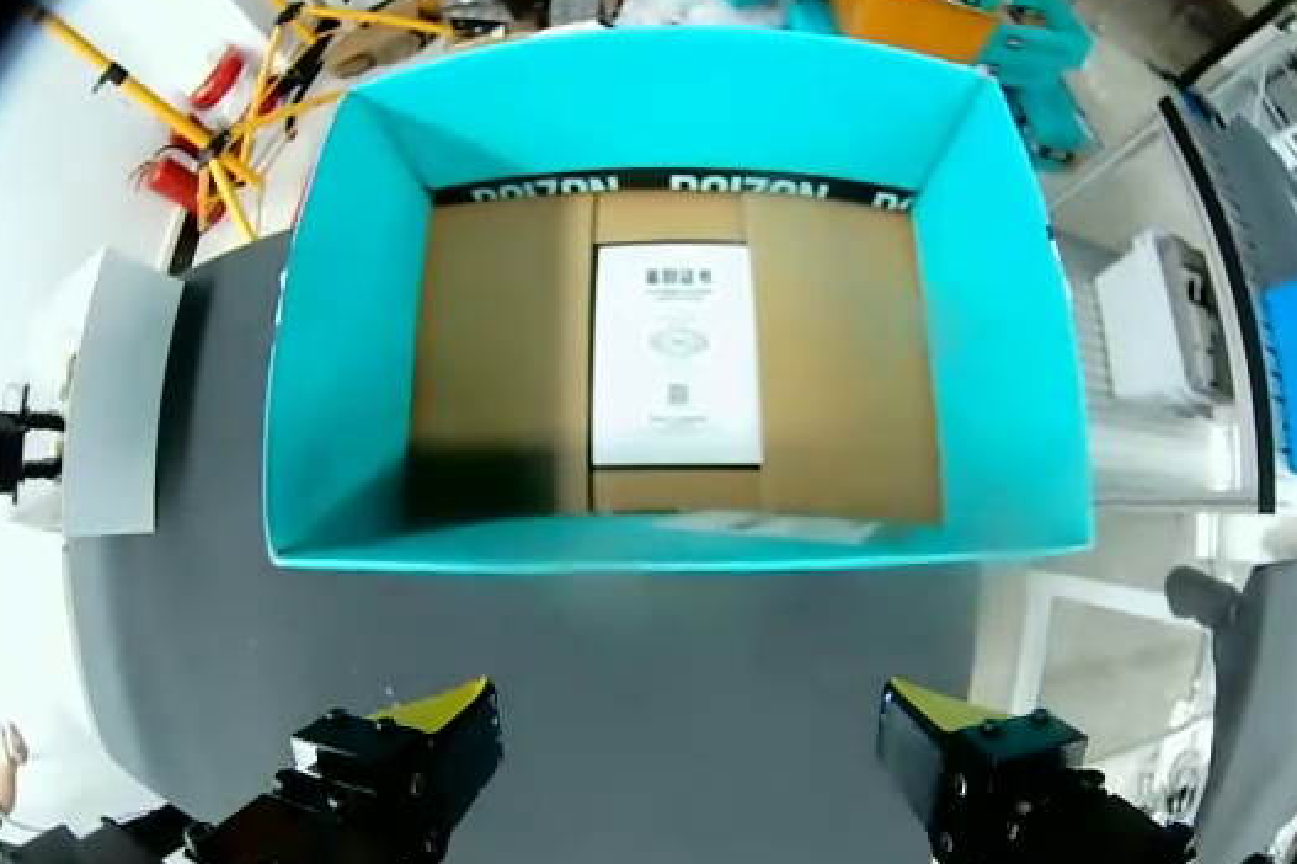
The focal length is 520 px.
**Question:** Estimate the width of the white label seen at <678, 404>: is it above 7 inches?
A) No
B) Yes
**Answer:** A) No

**Question:** Look at the teal box seen at <454, 124>: is the white label to its left or its right in the photo?
A) right
B) left
**Answer:** A) right

**Question:** Within the camera frame, is the white label situated up or down from the teal box seen at <454, 124>?
A) down
B) up
**Answer:** A) down

